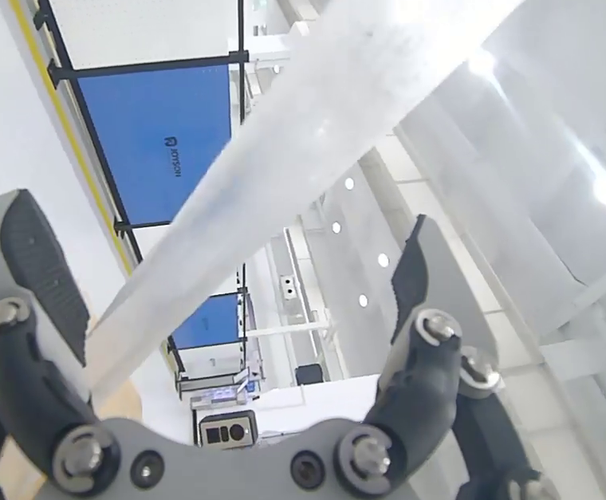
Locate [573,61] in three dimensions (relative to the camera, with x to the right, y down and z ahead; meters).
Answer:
(3.366, -2.330, 4.940)

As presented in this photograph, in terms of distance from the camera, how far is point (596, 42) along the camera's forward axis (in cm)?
461.9

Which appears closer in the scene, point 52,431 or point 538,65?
point 52,431

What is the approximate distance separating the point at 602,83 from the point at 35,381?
6180 millimetres

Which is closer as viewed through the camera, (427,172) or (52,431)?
(52,431)

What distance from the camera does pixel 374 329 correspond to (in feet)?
26.130

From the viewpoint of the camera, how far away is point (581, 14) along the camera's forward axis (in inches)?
183.05

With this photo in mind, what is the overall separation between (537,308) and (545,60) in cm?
357.4

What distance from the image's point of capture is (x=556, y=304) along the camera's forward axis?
19.900 ft

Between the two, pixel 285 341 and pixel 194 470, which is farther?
pixel 285 341

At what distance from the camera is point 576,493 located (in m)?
5.582

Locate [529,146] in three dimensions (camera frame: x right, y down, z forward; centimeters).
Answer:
(320.7, -149.3, 586.0)

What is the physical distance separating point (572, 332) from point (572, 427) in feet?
4.446

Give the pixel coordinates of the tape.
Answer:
(348, 44)

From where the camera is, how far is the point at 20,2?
4.941 feet

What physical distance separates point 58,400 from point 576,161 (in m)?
6.408

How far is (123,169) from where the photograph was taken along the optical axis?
8.602 ft

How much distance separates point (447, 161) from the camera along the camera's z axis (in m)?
7.209
